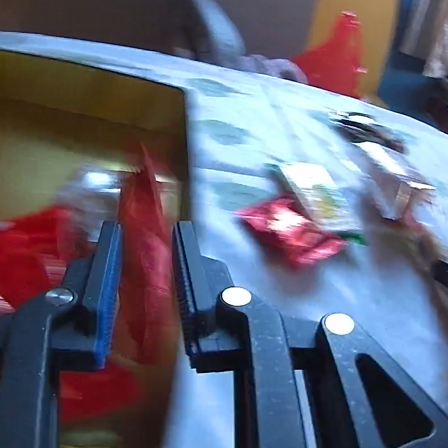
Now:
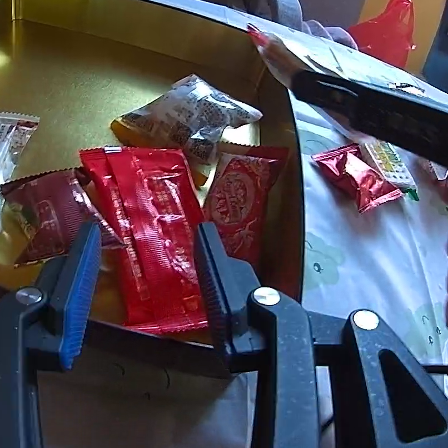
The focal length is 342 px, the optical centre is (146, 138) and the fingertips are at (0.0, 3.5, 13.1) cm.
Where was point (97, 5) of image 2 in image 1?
[13, 67]
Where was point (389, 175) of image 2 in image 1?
[328, 224]
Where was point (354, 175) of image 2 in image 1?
[285, 231]
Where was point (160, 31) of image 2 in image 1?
[81, 92]
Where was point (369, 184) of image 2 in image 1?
[302, 239]
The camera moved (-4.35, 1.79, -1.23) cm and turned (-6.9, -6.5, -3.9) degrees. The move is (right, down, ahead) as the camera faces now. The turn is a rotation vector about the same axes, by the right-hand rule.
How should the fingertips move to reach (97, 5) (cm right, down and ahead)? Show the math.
Same point in image 1: (13, 67)
Lens distortion: too large to triangulate
Depth by eye ~ 31.7 cm
Right of the camera ~ -4.8 cm
Down from the camera ~ -13.1 cm
From the fingertips = (right, down, depth) - fingertips = (-4.8, -13.1, 31.7) - (0.0, 3.5, 13.1) = (-4.8, -16.6, 18.6) cm
Between the fingers? no
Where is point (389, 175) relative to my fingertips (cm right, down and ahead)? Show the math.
Same point in image 1: (328, 224)
Lens distortion: too large to triangulate
Depth by eye ~ 24.4 cm
Right of the camera ~ 21.3 cm
Down from the camera ~ 3.2 cm
From the fingertips = (right, down, depth) - fingertips = (21.3, 3.2, 24.4) - (0.0, 3.5, 13.1) = (21.3, -0.3, 11.3) cm
Between the fingers? no
